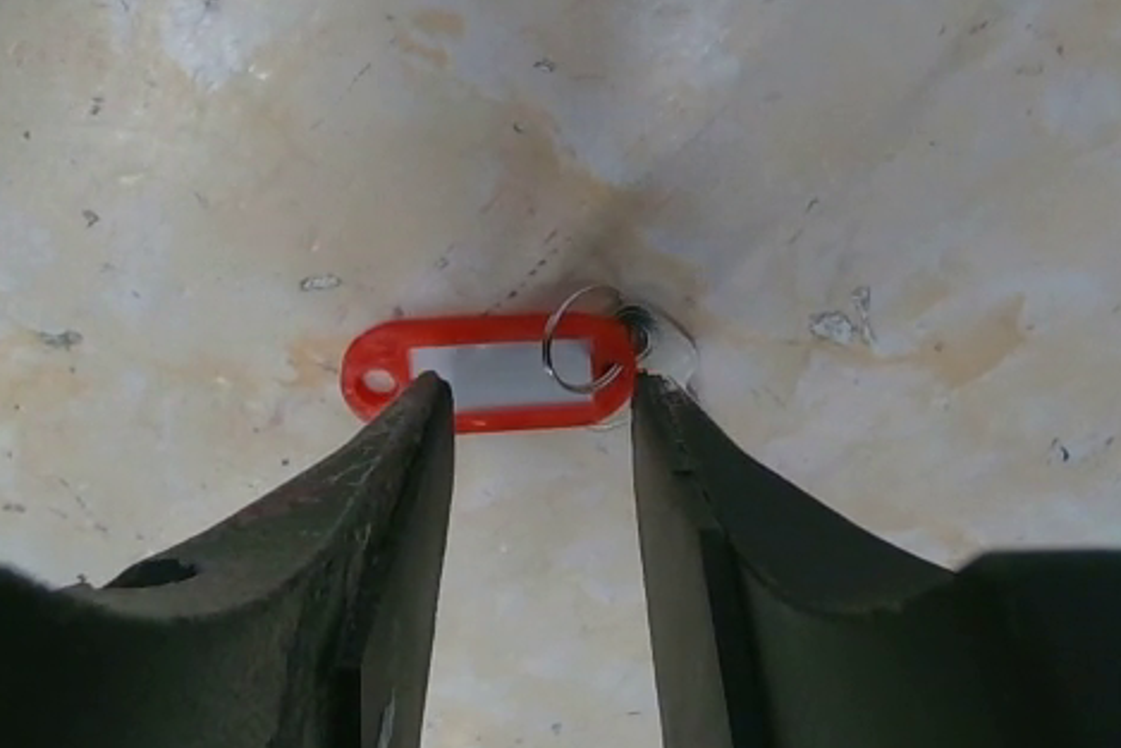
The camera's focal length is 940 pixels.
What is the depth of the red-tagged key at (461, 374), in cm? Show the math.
Physical size ≈ 4.8 cm
Edges: (342, 378), (634, 369)
Size in pixels = sqrt((634 - 342)^2 + (378 - 369)^2) = 292 px
Distance from the camera = focal length * physical size / size in pixels = 940 * 4.8 / 292 = 15.5 cm
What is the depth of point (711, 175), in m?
0.146
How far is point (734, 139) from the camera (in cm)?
14.4
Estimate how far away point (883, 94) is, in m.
0.142
